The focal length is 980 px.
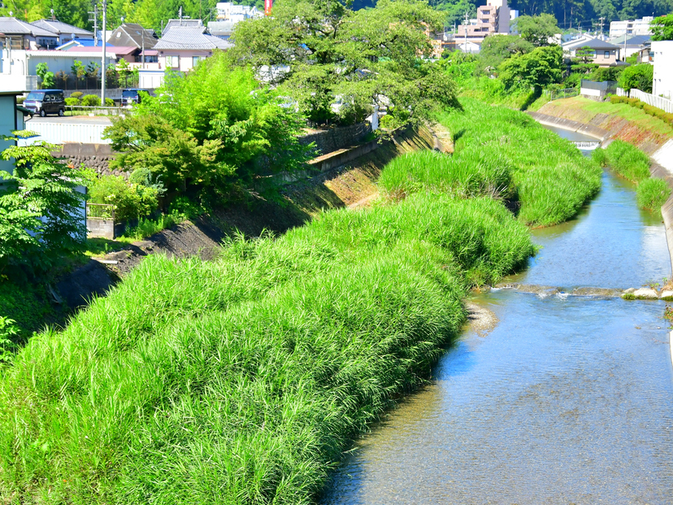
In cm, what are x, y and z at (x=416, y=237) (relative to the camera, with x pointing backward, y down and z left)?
(-2826, -42, -227)

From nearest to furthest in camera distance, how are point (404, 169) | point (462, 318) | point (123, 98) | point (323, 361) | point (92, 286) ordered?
point (323, 361)
point (92, 286)
point (462, 318)
point (404, 169)
point (123, 98)

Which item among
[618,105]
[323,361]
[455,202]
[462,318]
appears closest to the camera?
[323,361]

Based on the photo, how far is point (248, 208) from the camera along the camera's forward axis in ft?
101

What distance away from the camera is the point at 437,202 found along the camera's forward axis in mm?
32310

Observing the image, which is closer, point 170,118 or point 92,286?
point 92,286

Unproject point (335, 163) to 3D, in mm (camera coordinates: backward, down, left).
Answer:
(-40933, -3681, 83)

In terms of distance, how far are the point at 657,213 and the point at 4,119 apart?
3100 cm

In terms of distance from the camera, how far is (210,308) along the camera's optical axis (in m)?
19.4

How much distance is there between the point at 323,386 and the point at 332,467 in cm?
192

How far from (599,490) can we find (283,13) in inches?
1322

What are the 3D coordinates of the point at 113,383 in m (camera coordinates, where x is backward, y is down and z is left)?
(-15.12, 2.03, 3.47)

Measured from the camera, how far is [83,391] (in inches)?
595

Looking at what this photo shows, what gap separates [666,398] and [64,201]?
13.3 meters

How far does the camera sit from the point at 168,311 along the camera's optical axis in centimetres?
1872

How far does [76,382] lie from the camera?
15.2 meters

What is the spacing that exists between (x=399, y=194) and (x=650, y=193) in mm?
14222

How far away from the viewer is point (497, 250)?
31.2m

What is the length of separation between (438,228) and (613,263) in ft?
26.4

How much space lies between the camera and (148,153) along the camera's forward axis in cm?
2610

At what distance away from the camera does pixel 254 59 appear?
45445mm

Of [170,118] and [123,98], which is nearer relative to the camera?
[170,118]

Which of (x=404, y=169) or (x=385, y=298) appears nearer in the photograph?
(x=385, y=298)
